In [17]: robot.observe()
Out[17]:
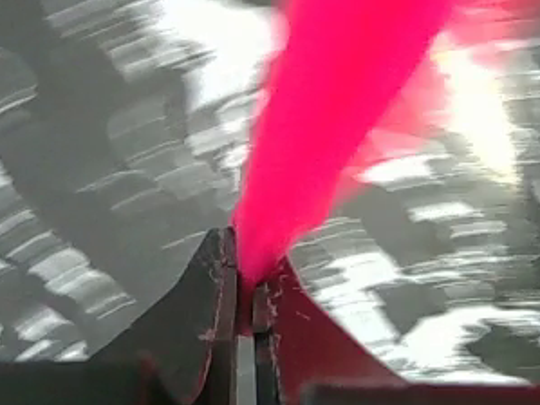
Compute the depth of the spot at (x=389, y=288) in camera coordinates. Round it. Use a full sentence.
Measured from the camera, the spot at (x=389, y=288) is 0.27 metres away.
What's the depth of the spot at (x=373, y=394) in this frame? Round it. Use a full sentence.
The image puts the spot at (x=373, y=394) at a depth of 0.03 metres.
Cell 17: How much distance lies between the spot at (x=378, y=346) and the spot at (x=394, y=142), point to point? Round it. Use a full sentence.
The direct distance between the spot at (x=378, y=346) and the spot at (x=394, y=142) works out to 0.09 metres.
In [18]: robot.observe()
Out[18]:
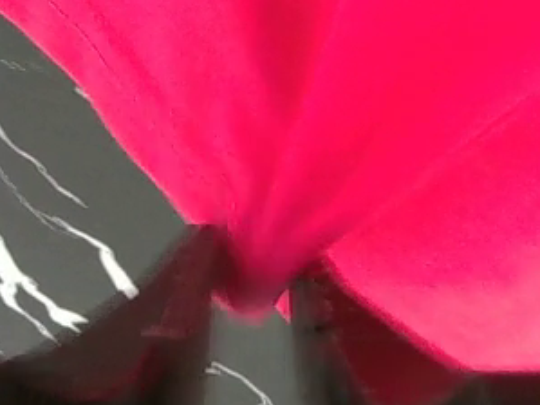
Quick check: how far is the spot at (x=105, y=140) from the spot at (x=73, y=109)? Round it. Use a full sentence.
A string stretched from the spot at (x=105, y=140) to the spot at (x=73, y=109) would measure 0.01 metres.
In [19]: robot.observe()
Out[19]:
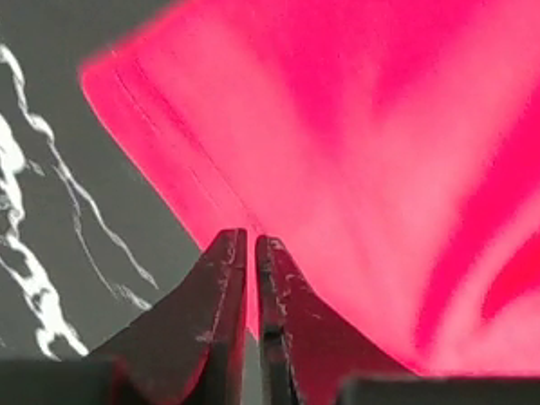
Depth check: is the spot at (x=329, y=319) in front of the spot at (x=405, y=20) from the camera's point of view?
Yep.
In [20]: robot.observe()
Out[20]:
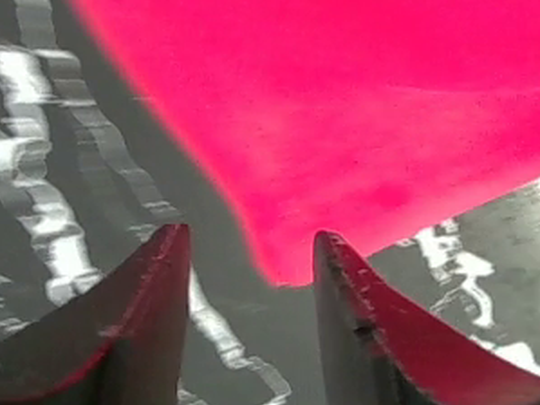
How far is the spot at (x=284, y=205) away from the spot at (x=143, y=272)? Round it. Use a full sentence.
The spot at (x=284, y=205) and the spot at (x=143, y=272) are 0.10 metres apart.
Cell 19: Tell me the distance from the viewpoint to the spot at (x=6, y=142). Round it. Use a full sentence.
As far as I can tell, the spot at (x=6, y=142) is 0.23 metres from the camera.
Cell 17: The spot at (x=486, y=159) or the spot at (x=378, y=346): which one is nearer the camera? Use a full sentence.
Of the spot at (x=486, y=159) and the spot at (x=378, y=346), the lower depth value goes to the spot at (x=486, y=159).
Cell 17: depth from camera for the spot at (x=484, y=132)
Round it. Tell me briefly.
The camera depth at the spot at (x=484, y=132) is 0.22 metres.
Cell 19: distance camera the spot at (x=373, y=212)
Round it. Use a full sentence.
From where the picture was taken, the spot at (x=373, y=212) is about 0.19 metres away.
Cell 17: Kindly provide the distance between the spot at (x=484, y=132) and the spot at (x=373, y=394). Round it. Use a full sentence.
A straight line from the spot at (x=484, y=132) to the spot at (x=373, y=394) would be 0.20 metres long.
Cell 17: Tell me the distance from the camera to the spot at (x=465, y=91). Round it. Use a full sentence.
From the lens, the spot at (x=465, y=91) is about 0.22 metres away.
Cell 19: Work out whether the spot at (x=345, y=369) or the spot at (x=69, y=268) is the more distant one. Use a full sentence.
Of the spot at (x=345, y=369) and the spot at (x=69, y=268), the one with the larger depth is the spot at (x=69, y=268).
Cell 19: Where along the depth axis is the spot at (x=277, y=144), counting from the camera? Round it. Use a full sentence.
The spot at (x=277, y=144) lies at roughly 0.19 metres from the camera.
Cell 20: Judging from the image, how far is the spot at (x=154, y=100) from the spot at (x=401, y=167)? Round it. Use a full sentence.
Measured in 3D, the distance from the spot at (x=154, y=100) to the spot at (x=401, y=167) is 0.08 metres.
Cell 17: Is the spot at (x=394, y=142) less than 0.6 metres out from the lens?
Yep.
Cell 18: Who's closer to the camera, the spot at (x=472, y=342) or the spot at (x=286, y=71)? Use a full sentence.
Comparing the spot at (x=472, y=342) and the spot at (x=286, y=71), the smaller distance from the camera belongs to the spot at (x=286, y=71).
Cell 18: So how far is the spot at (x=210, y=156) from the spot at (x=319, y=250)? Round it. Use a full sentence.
The actual distance between the spot at (x=210, y=156) and the spot at (x=319, y=250) is close to 0.03 metres.
